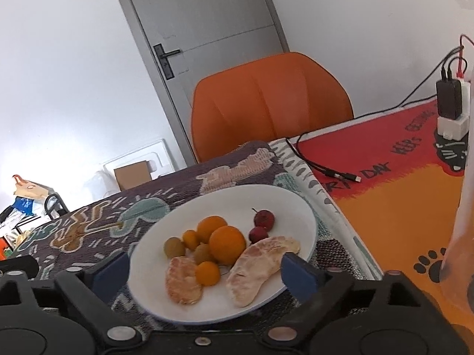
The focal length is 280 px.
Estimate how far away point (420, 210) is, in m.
0.25
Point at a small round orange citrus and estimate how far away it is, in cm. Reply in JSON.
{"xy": [208, 275], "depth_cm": 26.4}
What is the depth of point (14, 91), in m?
1.55
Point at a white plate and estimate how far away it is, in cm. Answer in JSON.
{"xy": [234, 203], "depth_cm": 35.0}
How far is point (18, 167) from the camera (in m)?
1.80
